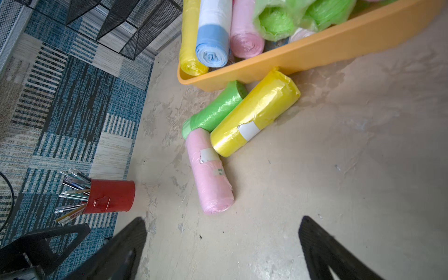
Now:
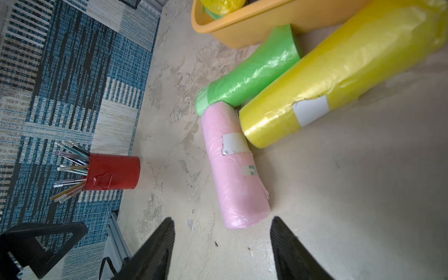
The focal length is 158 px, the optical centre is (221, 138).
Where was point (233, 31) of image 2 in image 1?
[204, 83]
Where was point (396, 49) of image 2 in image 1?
[277, 97]
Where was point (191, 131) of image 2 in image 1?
[179, 152]
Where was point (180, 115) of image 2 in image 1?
[170, 141]
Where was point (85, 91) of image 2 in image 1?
[87, 126]
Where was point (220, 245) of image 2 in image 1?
[203, 236]
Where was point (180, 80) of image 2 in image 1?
[170, 113]
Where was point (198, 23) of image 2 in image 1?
[181, 78]
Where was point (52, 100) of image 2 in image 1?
[58, 135]
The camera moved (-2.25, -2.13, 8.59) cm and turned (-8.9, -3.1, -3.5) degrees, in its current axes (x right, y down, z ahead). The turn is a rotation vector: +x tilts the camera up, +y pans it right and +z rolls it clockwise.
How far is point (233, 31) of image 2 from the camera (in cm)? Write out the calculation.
Same point in image 1: (204, 83)
Lens distortion: small, but non-square pixels can throw off triangulation
Depth by eye ≈ 18.5 cm
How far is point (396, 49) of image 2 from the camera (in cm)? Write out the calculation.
Same point in image 1: (277, 97)
Lens distortion: small, but non-square pixels can throw off triangulation
Depth by eye ≈ 9.6 cm
